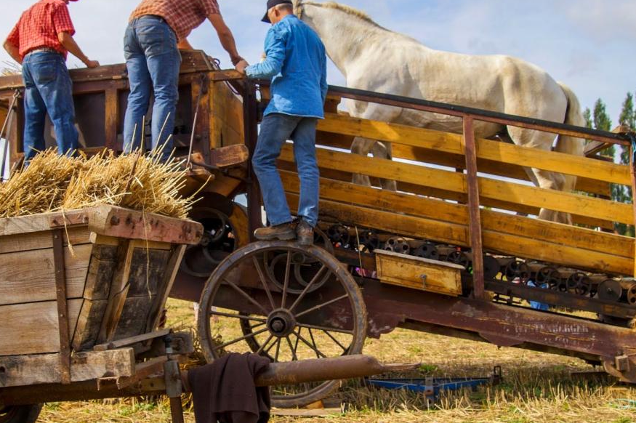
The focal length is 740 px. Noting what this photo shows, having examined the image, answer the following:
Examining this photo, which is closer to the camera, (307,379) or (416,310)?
(307,379)

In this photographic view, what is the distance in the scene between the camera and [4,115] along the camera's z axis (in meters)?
6.17

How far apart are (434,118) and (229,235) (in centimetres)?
282

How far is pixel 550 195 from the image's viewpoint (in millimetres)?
5991

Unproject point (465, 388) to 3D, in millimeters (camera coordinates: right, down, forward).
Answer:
(1192, 1436, 6138)

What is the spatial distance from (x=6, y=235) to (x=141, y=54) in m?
2.46

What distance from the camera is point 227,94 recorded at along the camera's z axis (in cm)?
576

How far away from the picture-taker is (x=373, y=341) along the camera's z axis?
923 centimetres

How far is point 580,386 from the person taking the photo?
20.3 feet

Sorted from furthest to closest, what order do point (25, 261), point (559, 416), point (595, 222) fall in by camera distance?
point (595, 222)
point (559, 416)
point (25, 261)

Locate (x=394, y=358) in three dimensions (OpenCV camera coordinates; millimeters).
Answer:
(797, 1549, 7897)

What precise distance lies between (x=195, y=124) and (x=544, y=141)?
406cm

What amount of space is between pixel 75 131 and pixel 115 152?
14.3 inches

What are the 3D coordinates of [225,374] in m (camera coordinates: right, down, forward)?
(-0.44, 0.77, 3.47)

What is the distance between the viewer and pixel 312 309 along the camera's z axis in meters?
5.43

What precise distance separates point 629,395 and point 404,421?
6.15 ft

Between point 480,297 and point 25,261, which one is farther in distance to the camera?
point 480,297

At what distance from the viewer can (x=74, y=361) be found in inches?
131

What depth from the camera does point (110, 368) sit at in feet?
10.9

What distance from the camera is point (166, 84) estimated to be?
5.29 m

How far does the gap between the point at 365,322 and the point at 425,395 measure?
0.90m

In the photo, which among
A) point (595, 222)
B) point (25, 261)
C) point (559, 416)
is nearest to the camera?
point (25, 261)
